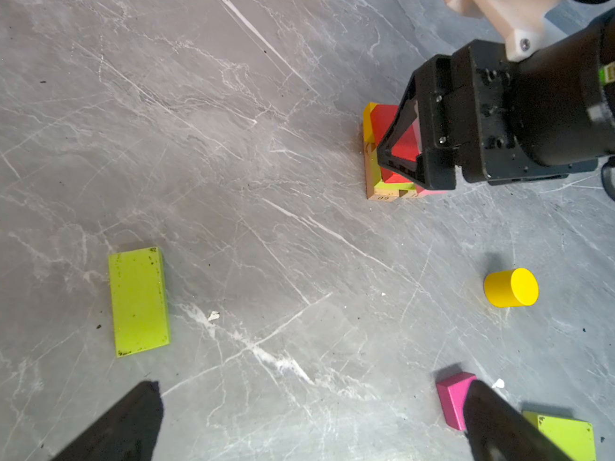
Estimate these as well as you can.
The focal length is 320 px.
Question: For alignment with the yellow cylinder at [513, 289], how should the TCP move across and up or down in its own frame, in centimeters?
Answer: Right 17.3 cm and down 8.3 cm.

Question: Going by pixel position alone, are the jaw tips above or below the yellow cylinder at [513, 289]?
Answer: Below.

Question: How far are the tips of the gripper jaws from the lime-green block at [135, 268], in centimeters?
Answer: 16.2 cm.

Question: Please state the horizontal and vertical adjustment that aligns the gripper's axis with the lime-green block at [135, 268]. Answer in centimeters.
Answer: Left 11.4 cm and down 3.2 cm.

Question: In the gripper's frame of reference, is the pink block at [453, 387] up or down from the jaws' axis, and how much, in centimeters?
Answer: Down 13.3 cm.

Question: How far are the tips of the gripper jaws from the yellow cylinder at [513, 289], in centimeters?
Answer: 24.4 cm.

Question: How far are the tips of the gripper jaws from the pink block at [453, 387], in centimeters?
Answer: 20.2 cm.

